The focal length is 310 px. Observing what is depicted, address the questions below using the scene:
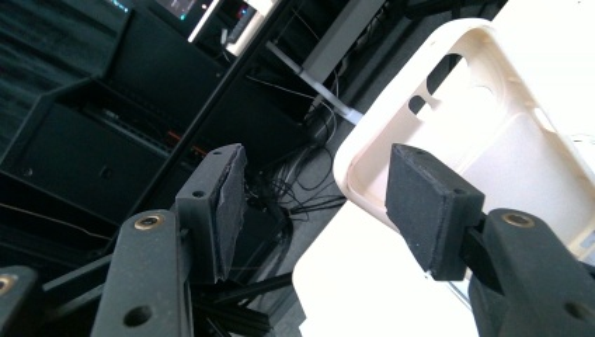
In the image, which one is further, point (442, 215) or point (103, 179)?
point (103, 179)

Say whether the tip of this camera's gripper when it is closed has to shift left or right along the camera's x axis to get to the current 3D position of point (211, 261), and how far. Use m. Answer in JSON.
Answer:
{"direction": "left", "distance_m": 0.032}

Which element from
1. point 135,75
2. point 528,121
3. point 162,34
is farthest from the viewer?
point 135,75

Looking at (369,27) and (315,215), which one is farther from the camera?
(369,27)

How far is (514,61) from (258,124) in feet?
4.90

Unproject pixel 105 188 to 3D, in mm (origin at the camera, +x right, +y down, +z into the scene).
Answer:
(-705, 74, 1117)

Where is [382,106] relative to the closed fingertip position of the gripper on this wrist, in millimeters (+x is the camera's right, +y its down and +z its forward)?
(21, -25, 0)

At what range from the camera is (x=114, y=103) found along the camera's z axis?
1.44 metres

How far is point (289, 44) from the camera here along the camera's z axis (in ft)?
5.31

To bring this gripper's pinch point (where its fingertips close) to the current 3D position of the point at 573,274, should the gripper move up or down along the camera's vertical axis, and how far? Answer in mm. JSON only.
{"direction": "down", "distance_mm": 17}

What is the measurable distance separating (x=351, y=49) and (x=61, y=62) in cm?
158.5

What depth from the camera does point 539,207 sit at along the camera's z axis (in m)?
0.16

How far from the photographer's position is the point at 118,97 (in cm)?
141.3

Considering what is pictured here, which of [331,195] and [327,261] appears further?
[331,195]

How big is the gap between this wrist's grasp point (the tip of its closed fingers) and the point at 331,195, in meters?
1.33

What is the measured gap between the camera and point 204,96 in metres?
1.46

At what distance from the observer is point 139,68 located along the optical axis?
135.9 cm

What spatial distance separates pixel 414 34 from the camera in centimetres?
157.0

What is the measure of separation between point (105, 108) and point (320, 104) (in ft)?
3.78

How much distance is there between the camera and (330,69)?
1527 mm

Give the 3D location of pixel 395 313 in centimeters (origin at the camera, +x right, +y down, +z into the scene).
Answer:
(8.0, 11.9, 24.9)

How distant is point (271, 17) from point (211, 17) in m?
0.59

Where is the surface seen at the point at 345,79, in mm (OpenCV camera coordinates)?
(303, -556, 1895)

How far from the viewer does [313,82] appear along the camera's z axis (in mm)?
1497

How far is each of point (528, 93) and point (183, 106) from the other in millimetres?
1564

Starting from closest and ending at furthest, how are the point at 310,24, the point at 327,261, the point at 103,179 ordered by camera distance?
the point at 327,261
the point at 103,179
the point at 310,24

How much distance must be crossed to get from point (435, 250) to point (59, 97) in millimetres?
1291
